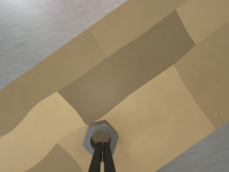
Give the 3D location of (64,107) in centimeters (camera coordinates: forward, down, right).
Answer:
(18.8, 2.8, -6.7)

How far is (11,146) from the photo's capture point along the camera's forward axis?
0.182 m

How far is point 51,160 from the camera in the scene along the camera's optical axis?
0.611 ft

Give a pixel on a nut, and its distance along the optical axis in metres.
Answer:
(98, 127), 0.171 metres

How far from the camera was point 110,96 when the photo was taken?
193 mm

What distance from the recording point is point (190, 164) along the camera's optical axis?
203 millimetres

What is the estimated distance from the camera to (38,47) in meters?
0.187

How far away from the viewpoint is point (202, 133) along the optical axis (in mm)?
203

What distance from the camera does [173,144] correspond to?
200 millimetres

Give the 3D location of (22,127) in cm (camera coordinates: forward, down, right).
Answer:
(18.3, 5.5, -12.2)

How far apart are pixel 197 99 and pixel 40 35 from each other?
0.734ft

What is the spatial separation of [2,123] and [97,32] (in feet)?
0.568

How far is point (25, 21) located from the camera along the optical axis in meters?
0.186

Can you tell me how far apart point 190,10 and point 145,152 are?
19.6cm
